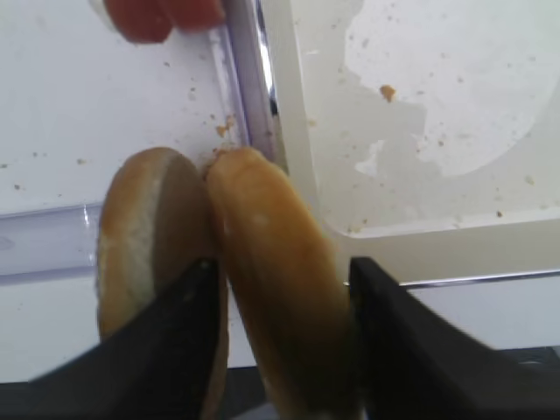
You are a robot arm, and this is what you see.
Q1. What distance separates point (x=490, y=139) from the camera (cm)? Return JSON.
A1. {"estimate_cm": 16.8}

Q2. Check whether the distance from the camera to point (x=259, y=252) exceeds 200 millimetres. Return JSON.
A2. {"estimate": false}

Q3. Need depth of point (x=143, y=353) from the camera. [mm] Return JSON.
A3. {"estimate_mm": 72}

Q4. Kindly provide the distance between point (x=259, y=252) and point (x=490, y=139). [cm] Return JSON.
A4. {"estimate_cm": 11.5}

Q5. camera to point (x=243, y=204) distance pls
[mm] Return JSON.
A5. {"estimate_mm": 105}

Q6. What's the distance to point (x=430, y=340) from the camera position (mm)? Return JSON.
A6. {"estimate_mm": 75}

